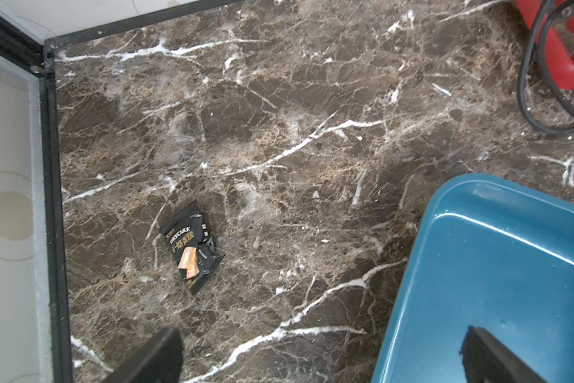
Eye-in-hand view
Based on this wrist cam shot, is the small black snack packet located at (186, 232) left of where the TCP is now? yep
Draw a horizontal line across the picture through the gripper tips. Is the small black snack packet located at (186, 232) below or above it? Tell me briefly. In the picture, the small black snack packet located at (186, 232) is above the gripper tips.
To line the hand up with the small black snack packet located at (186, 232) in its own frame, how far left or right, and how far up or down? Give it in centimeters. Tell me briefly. It's 14.4 cm to the left and 9.5 cm down.
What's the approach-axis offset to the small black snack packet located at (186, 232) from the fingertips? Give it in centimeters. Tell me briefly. 18.4 cm in the pointing direction.
